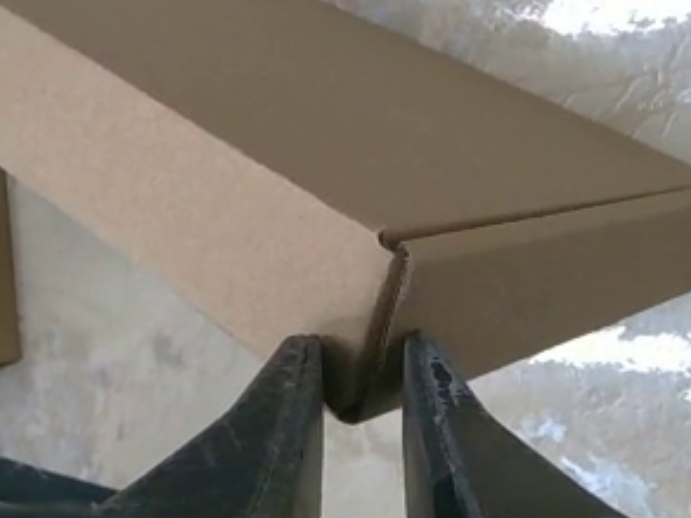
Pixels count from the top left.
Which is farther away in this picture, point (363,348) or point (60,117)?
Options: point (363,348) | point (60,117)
point (60,117)
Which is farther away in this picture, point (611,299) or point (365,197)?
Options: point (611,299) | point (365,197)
point (611,299)
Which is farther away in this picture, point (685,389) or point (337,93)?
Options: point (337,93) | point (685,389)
point (685,389)
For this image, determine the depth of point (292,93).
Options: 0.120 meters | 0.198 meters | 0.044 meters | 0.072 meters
0.198 meters
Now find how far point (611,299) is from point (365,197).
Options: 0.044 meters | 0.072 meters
0.072 meters
